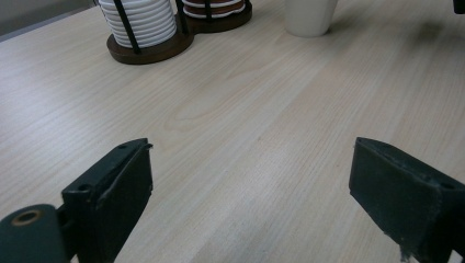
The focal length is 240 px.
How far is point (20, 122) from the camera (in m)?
0.216
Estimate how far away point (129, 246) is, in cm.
13.6
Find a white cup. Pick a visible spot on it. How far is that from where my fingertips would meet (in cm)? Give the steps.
Where the fingertips would meet: at (252, 147), depth ≈ 11.4 cm
White cup: at (308, 13), depth ≈ 26.4 cm
Ahead = object depth - fingertip depth = 26.4 - 11.4 = 15.0 cm
Right of the fingertips ≈ 7.5 cm
Down from the fingertips ≈ -13.9 cm
Distance = √(ahead² + right² + down²) = √(15.0² + 7.5² + (-13.9)²) = 21.8 cm
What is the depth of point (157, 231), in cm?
14.1
